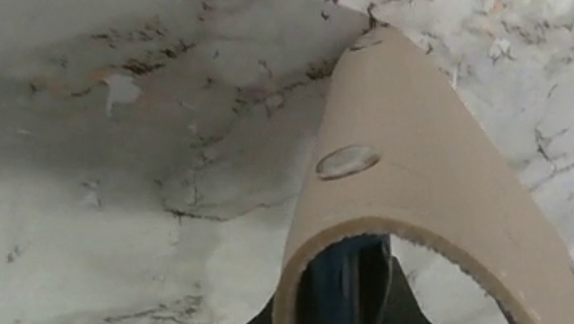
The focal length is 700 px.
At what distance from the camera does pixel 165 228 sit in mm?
169

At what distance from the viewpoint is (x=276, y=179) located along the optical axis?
0.581 feet

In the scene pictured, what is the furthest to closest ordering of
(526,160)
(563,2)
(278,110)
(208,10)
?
(526,160)
(563,2)
(278,110)
(208,10)

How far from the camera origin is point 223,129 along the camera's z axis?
156mm

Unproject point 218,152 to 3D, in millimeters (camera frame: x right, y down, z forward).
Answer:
(-15, -2, 160)

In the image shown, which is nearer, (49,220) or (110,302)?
(49,220)

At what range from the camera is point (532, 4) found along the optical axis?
177 millimetres

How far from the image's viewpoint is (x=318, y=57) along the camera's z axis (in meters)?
0.155

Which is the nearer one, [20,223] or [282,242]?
[20,223]

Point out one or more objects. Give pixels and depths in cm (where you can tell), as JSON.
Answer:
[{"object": "credit cards", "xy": [339, 316], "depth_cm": 9.3}, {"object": "tan card holder", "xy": [432, 187]}]

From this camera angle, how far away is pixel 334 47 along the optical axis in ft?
0.511

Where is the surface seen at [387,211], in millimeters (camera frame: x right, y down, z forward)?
(11, 6, 77)

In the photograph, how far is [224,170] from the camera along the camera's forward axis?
0.543 ft

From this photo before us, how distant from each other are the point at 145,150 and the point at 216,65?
0.024m

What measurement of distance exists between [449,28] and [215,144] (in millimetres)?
63

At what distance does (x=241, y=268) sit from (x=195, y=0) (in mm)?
87

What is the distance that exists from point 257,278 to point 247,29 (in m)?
0.086

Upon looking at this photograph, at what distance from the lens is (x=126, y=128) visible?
144 mm
